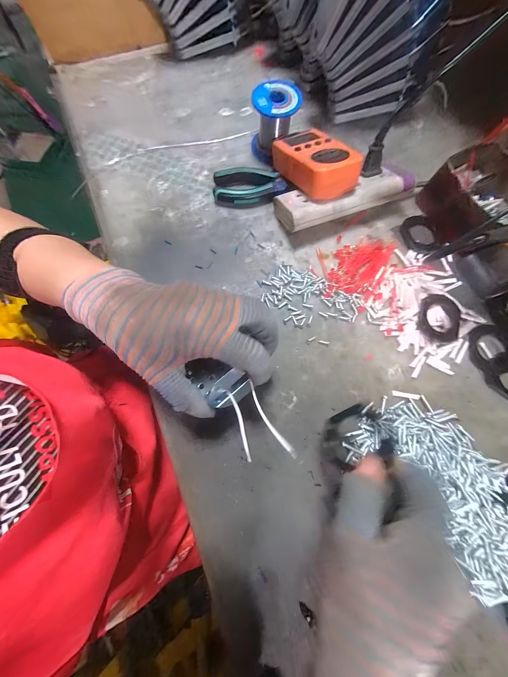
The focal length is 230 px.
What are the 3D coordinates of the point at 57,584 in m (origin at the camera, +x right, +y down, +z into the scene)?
(-0.122, 0.153, 0.145)

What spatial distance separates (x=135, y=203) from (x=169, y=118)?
168 mm

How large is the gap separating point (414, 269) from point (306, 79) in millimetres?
366

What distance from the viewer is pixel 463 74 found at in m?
0.338

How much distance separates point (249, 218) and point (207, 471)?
31.8 cm

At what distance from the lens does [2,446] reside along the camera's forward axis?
15.8cm

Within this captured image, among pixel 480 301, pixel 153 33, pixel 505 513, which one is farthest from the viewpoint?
pixel 153 33

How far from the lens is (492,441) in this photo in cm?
25.2

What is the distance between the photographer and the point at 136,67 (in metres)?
0.394

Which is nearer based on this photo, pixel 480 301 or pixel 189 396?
pixel 189 396

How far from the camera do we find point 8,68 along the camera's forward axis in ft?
4.361

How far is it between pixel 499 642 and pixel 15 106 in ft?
8.371

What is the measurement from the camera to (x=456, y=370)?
271mm

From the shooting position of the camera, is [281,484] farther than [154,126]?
No

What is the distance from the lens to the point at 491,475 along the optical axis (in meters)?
0.234

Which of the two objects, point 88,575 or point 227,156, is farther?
point 227,156

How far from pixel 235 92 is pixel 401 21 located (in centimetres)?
23.7

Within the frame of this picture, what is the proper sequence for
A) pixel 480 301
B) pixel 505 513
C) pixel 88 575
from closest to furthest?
pixel 88 575, pixel 505 513, pixel 480 301

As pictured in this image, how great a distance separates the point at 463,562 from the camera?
216 millimetres

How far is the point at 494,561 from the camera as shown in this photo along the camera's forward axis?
0.214 metres

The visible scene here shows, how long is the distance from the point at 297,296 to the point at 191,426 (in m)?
0.197

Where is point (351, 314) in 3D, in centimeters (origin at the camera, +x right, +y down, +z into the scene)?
(12.0, -2.9, 28.6)

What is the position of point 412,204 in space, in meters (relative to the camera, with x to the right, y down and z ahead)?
(0.226, -0.191, 0.332)
